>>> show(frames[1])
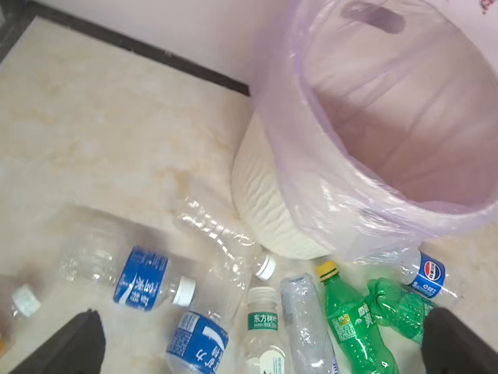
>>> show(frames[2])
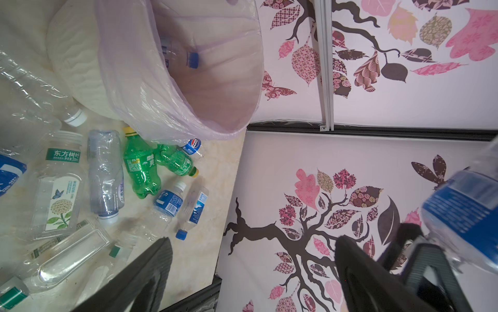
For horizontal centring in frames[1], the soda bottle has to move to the left.
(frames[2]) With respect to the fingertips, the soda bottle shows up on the left side of the frame.
